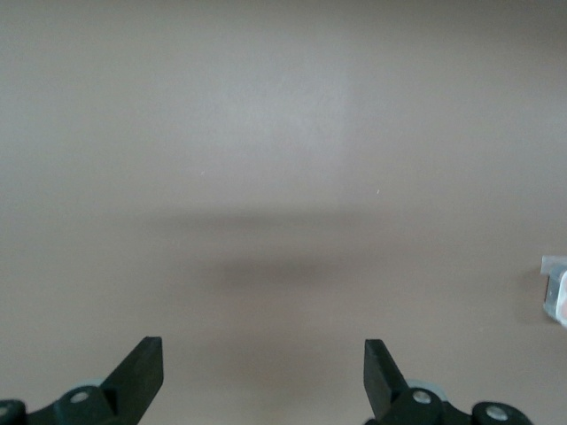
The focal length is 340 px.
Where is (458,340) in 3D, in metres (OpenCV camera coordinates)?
(0.299, 0.216, 0.592)

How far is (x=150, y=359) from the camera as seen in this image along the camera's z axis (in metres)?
0.137

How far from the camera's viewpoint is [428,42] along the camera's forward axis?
0.509 m

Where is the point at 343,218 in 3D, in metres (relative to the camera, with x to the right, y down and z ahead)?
(0.091, 0.003, 0.548)

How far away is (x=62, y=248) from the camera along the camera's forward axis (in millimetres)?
539

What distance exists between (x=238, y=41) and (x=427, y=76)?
28.7cm

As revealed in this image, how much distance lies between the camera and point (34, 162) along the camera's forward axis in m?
0.515

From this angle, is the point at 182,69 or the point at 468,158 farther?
the point at 468,158

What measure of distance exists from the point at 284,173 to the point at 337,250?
0.492 ft

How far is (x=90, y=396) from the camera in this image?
10.5 cm

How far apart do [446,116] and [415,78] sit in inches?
3.00

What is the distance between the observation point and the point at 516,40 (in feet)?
1.685

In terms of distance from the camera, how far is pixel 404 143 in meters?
0.533

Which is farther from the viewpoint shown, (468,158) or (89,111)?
(468,158)

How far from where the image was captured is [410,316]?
581 millimetres

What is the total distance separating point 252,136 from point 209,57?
0.425ft
